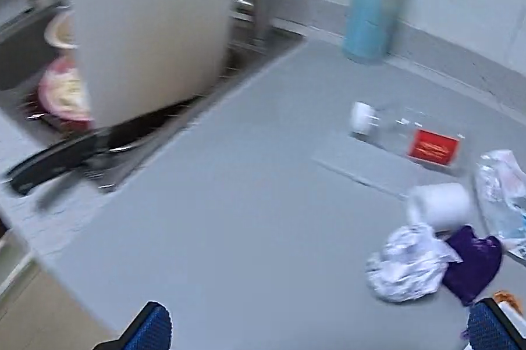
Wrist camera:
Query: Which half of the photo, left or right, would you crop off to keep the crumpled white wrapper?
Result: left
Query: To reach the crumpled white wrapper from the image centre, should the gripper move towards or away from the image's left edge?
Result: away from
